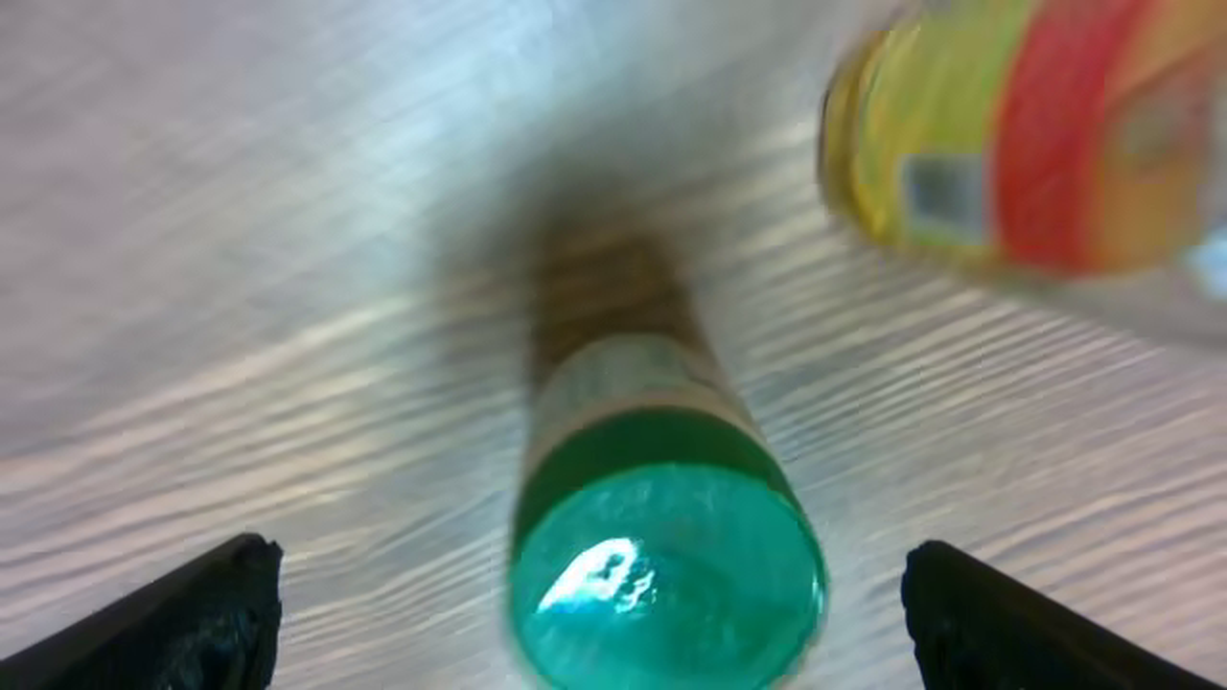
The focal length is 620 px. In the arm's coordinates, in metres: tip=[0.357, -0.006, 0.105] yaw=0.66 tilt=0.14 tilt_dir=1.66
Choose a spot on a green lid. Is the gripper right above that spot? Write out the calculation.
Green lid: pixel (662, 558)
Going straight down, the gripper lands at: (599, 493)
Error right in the image ≈ 0.012 m
Error up in the image ≈ -0.013 m
Image right, in the arm's axes = (cos(yaw), sin(yaw)) = (cos(0.66), sin(0.66)) = (0.790, 0.613)
Image up, in the arm's axes = (-sin(yaw), cos(yaw)) = (-0.613, 0.790)
Move = error right * image right + error up * image up = 0.012 * (0.790, 0.613) + (-0.013) * (-0.613, 0.790) = (0.017, -0.003) m
Goal = tip + move = (0.357, -0.006) + (0.017, -0.003) = (0.374, -0.009) m
Distance to move = sqrt(0.017^2 + (-0.003)^2) = 0.017 m
Lined up (within 0.02 m)? 0.017 < 0.02, so yes
